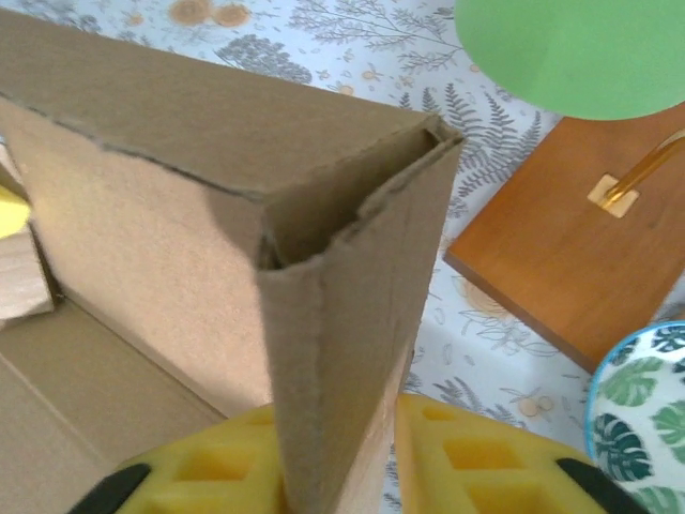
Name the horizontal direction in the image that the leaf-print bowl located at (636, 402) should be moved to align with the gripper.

Left.

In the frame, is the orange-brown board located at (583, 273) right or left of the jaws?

Right.

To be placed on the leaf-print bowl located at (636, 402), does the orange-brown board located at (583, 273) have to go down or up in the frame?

Down.

